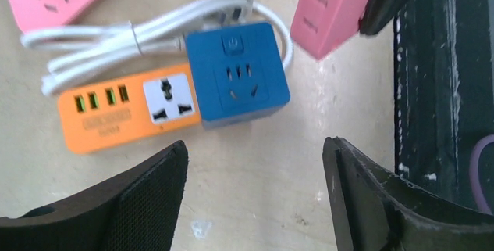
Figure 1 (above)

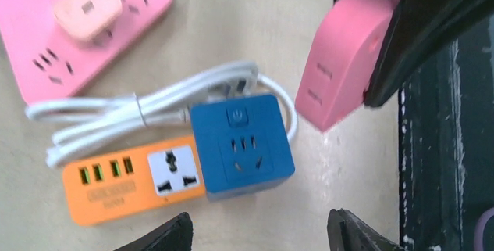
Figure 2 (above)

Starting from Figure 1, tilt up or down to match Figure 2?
up

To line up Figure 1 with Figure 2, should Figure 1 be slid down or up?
down

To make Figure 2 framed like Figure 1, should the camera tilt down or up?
down

